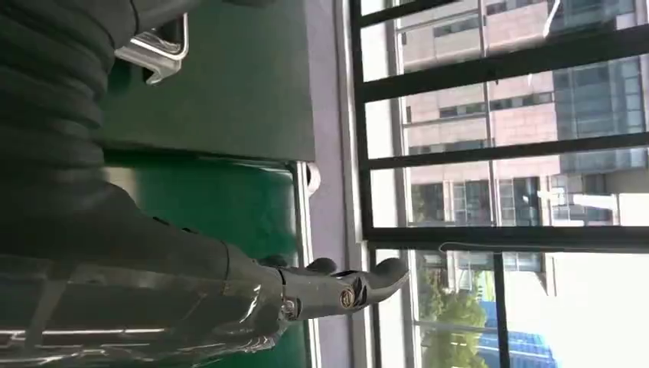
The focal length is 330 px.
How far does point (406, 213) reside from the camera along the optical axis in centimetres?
245.0

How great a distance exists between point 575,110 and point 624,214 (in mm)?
672

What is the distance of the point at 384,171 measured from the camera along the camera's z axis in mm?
2501

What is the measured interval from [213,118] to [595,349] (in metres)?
2.653

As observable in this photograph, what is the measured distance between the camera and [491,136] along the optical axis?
219.0 cm

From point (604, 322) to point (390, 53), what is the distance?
2.254 metres

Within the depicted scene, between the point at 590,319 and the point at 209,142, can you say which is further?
the point at 590,319

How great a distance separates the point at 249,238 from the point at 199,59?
0.304 metres

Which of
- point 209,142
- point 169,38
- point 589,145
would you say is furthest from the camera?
point 589,145

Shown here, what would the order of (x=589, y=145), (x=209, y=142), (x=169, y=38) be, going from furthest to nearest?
(x=589, y=145), (x=209, y=142), (x=169, y=38)

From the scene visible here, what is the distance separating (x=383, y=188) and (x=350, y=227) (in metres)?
0.445

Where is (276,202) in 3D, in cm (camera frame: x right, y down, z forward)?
(-9.7, 3.3, 66.2)

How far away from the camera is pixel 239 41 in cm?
50.2

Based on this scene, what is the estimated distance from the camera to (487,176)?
7.251 feet

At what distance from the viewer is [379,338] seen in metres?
2.243

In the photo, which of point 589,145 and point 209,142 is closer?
point 209,142

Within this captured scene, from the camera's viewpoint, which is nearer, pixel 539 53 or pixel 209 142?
pixel 209 142

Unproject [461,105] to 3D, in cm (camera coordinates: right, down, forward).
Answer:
(92.9, -55.3, 226.0)

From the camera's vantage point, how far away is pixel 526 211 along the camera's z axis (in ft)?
6.950

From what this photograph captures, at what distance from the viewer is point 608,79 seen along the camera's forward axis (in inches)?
75.67

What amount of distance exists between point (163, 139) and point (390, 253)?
2.308m

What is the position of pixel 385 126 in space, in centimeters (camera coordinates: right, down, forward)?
(45.1, -44.5, 249.2)

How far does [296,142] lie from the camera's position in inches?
24.66
